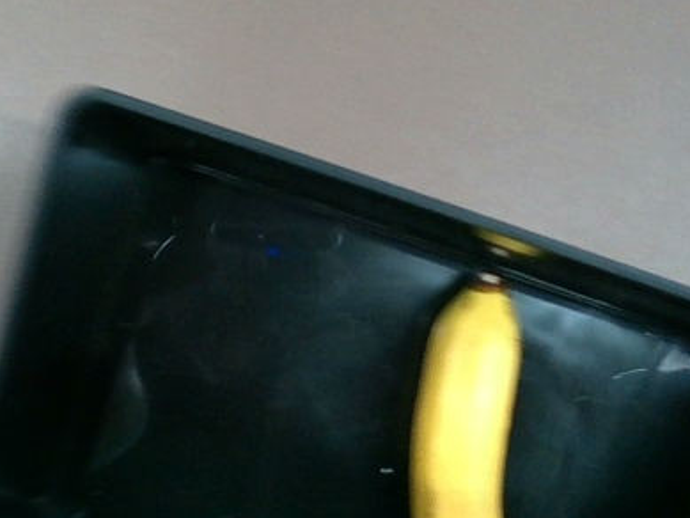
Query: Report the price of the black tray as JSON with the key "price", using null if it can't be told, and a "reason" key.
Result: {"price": null, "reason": "The photo doesn't show what the tray cost."}
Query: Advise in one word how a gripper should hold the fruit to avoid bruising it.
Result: Gently
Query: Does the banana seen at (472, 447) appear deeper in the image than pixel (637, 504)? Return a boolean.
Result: false
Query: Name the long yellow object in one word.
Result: Banana
